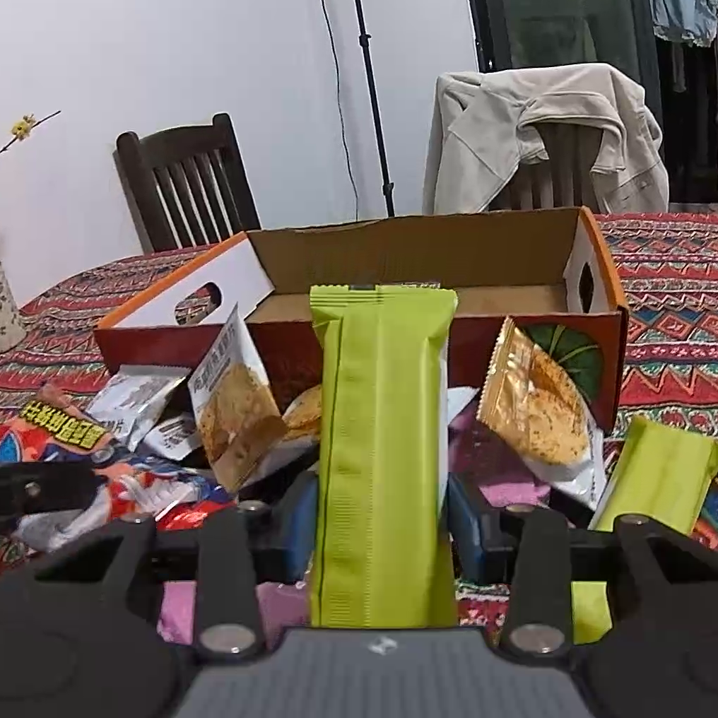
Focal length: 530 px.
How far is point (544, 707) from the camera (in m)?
0.04
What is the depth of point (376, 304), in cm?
17.1
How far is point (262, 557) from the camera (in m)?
0.09
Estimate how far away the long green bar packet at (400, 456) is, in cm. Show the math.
Real span: about 3.3 cm
Endpoints: (321, 456), (446, 456)
Apparent span = 446 - 321 = 125 px
Depth = focal length * real span / apparent span = 530 * 3.3 / 125 = 14.0 cm
